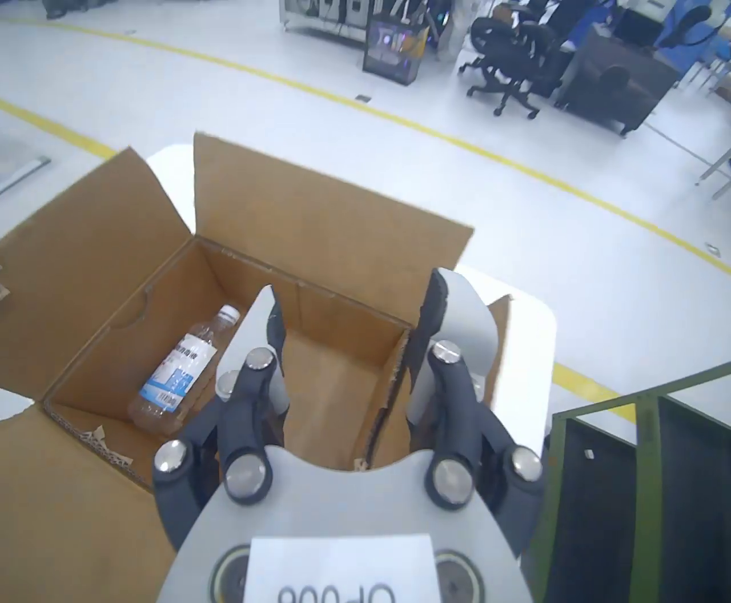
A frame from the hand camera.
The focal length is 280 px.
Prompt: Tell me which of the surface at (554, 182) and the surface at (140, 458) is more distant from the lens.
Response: The surface at (554, 182).

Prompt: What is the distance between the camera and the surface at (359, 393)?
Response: Approximately 0.411 metres.

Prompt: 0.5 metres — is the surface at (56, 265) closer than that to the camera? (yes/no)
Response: Yes.

